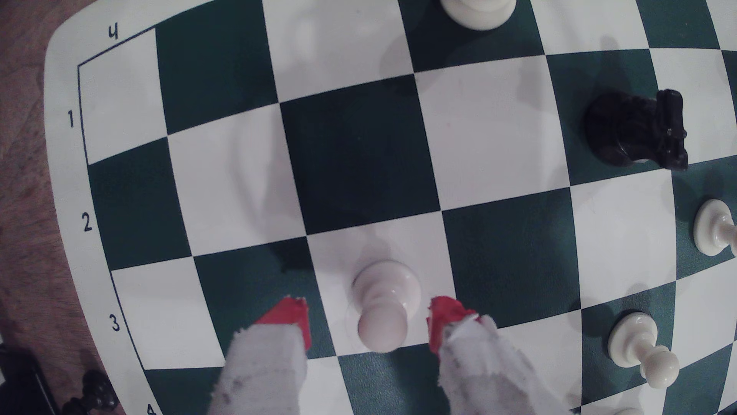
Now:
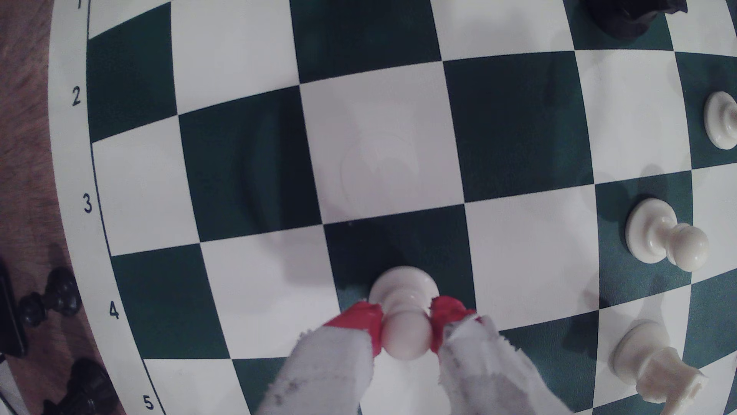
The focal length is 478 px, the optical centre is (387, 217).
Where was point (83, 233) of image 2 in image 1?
[113, 347]
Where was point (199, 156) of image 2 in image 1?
[218, 295]
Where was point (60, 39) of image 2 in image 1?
[58, 157]
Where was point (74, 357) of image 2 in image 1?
out of view
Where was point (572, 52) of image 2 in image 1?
[568, 188]
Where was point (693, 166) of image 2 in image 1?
[678, 276]
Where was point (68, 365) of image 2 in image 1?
out of view
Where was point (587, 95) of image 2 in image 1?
[579, 229]
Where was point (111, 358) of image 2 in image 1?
out of view
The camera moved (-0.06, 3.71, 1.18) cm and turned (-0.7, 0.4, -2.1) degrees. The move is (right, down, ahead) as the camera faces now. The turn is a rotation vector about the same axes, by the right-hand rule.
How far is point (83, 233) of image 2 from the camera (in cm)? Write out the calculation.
Match in image 1: (113, 347)
Lens distortion: too large to triangulate
Estimated depth ≈ 12.9 cm
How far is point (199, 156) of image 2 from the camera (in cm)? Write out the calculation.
Match in image 1: (218, 295)
Lens distortion: too large to triangulate
Estimated depth ≈ 12.2 cm
